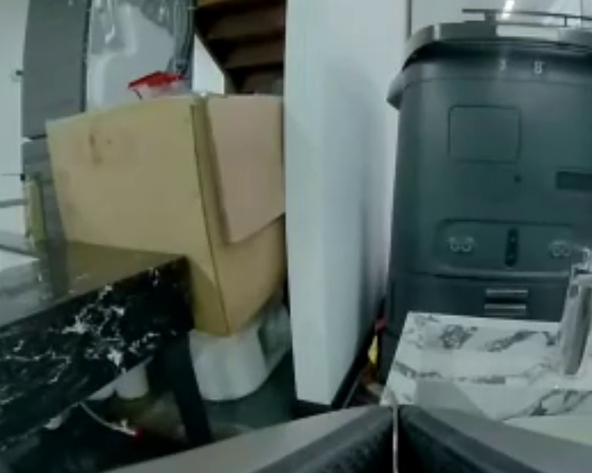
[request] whether the point at (154, 147) is farther from the viewer than the faucet located at (581, 309)
[reply] Yes.
[request] what is distance of the point at (437, 58) to the camera
I need it in mm. Leave out the unit.
[reply] 691
[request] If you stretched a string from the faucet located at (581, 309) straight to the point at (451, 147), how long would it be, in mm? Leave out the unit.
[reply] 495
[request] What's farther from the viewpoint: the point at (451, 147) or the point at (126, 44)?
[reply] point at (126, 44)
